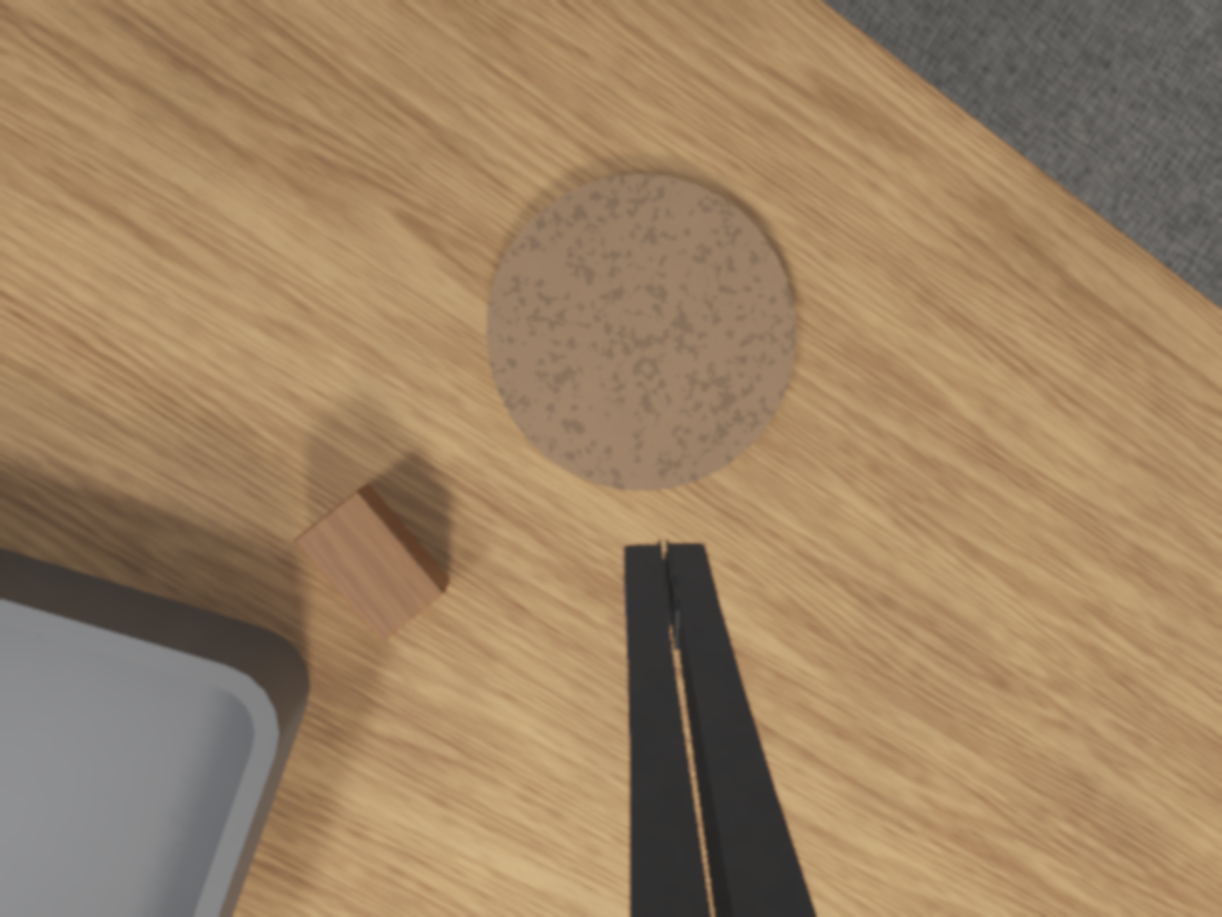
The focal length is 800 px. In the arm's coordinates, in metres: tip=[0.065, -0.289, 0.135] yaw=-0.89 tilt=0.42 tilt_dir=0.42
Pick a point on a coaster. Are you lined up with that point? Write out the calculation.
Coaster: at (640, 333)
Going straight down, the gripper lands at: (594, 485)
Gap right in the picture ≈ 0.015 m
Gap up in the picture ≈ 0.047 m
Picture right, in the arm's axes = (cos(yaw), sin(yaw)) = (cos(-0.89), sin(-0.89)) = (0.629, -0.777)
Picture up, in the arm's axes = (-sin(yaw), cos(yaw)) = (0.777, 0.629)
Move = gap right × picture right + gap up × picture up = 0.015 × (0.629, -0.777) + 0.047 × (0.777, 0.629) = (0.046, 0.018) m
Goal = tip + move = (0.065, -0.289) + (0.046, 0.018) = (0.111, -0.271) m
Length of the move = √(0.046² + 0.018²) = 0.049 m
Lined up (within 0.02 m)? 0.049 ≥ 0.02, so no
